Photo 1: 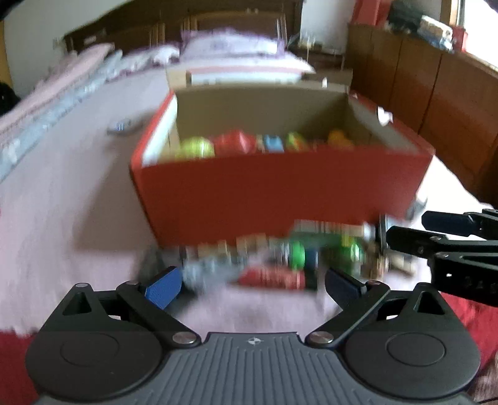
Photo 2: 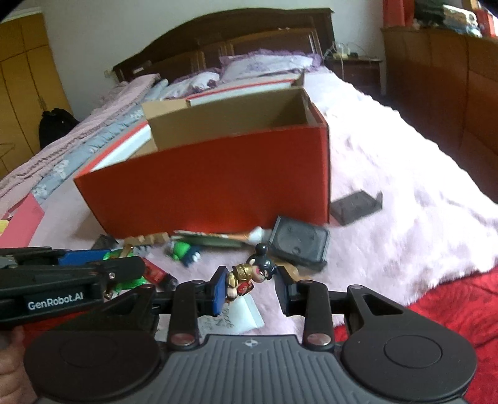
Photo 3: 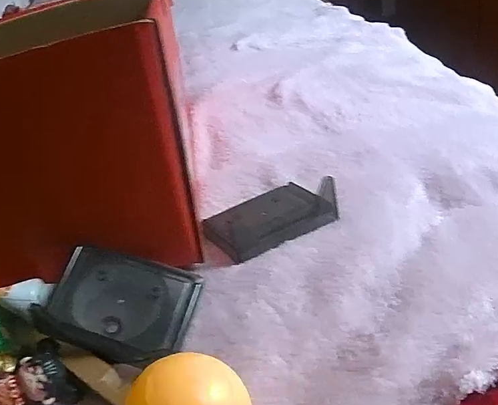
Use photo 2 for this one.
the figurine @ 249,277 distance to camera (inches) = 5.4
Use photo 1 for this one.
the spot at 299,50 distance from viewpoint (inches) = 57.9
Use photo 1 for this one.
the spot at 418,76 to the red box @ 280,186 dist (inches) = 61.2
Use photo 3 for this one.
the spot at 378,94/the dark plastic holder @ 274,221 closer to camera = dark plastic holder @ 274,221
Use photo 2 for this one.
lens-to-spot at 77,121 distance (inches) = 83.1
